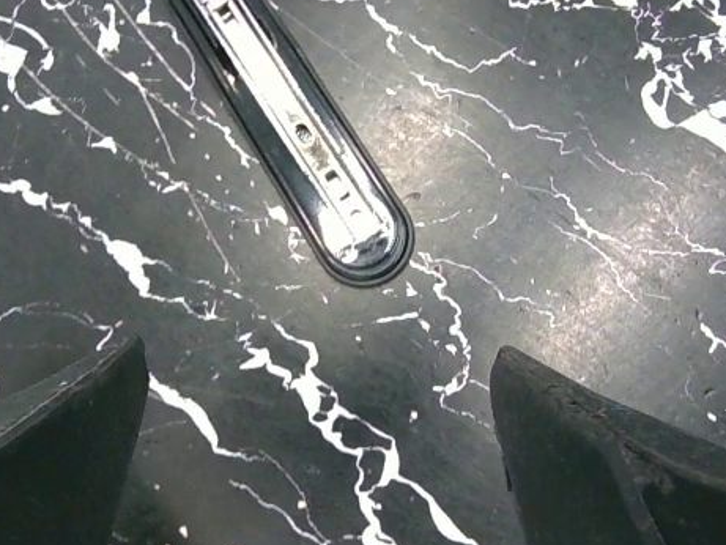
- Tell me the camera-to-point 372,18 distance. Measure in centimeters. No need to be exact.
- about 26 centimetres
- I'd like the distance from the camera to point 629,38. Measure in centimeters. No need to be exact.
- about 26 centimetres
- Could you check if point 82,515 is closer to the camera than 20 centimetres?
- yes
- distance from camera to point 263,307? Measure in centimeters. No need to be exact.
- about 26 centimetres
